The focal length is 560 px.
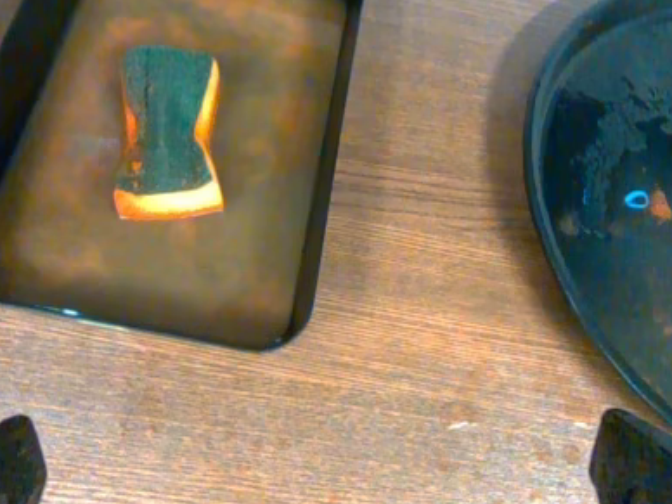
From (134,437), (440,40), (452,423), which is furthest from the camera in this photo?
(440,40)

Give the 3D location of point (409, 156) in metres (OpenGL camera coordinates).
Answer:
(0.045, 0.058, -0.345)

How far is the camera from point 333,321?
0.302 metres

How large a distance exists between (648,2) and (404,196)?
0.790 feet

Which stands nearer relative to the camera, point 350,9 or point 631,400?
point 631,400

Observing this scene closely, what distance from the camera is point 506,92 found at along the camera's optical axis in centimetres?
37.4

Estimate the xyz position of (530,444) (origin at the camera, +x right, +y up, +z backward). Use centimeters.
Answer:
(10.0, -9.9, -29.3)

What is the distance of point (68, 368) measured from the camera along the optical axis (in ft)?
0.895

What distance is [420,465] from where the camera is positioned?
282mm

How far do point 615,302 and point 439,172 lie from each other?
0.413 ft

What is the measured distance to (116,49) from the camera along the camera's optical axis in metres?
0.340

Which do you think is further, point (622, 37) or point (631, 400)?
point (622, 37)

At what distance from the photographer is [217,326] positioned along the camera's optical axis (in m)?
0.289

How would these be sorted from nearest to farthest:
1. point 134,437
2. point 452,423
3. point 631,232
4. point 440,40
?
point 134,437 < point 452,423 < point 631,232 < point 440,40

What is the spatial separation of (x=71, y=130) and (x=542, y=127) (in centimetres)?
28.4

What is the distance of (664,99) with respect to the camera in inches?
15.15

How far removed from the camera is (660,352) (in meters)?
0.318

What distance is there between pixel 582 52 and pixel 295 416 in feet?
1.004

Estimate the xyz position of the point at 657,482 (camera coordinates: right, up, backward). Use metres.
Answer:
(0.045, -0.032, -0.080)

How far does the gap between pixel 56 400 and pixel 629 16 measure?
0.437m

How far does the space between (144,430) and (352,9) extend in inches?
10.94

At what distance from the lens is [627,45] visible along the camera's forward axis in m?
0.397

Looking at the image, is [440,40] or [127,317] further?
[440,40]
